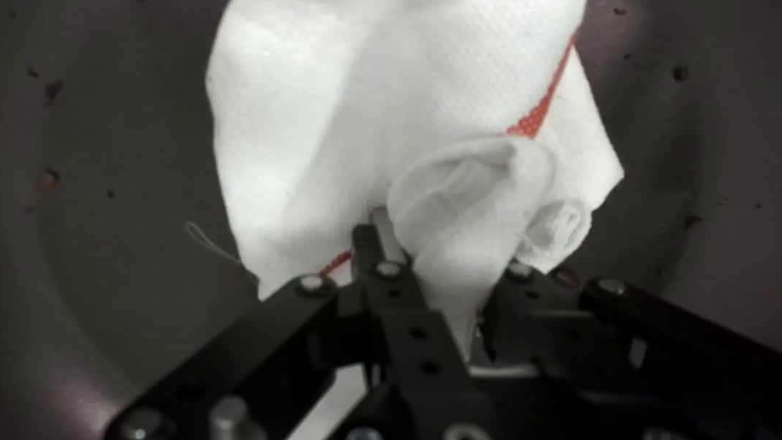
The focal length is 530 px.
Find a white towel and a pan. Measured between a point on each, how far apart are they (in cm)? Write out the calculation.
White towel: pixel (393, 72), depth ≈ 14.7 cm
Pan: pixel (133, 274), depth ≈ 20.3 cm
Offset across the image ≈ 11.2 cm
Depth offset = 20.3 - 14.7 = 5.6 cm
Total distance = √(offset across the image² + depth offset²) = √(11.2² + 5.6²) = 12.5 cm
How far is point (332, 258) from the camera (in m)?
0.17
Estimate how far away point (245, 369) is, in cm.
9.3
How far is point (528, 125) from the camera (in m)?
0.14
